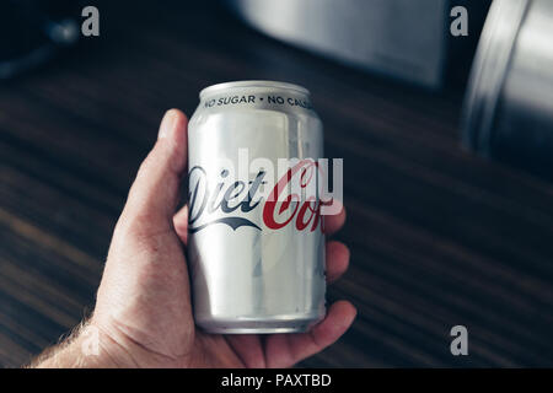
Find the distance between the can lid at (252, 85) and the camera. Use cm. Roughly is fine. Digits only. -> 40
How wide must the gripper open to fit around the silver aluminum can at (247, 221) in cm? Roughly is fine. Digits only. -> 6
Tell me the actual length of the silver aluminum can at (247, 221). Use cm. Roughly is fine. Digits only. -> 12
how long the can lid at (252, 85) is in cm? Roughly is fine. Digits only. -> 5
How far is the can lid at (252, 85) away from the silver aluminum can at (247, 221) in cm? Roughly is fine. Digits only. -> 7
